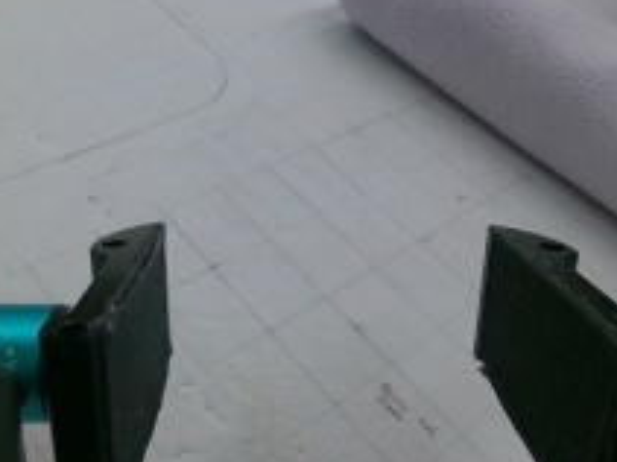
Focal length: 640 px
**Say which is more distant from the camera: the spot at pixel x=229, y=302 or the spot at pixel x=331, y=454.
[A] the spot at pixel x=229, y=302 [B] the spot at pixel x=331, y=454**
[A]

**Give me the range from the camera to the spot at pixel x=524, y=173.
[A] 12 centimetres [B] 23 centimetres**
[B]

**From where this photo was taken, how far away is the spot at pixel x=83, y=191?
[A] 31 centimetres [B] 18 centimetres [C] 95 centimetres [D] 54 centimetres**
[B]

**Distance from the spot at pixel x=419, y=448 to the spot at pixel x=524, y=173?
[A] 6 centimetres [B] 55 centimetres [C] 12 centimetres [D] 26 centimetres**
[C]

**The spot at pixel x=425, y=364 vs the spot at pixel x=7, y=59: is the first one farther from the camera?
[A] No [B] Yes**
[A]

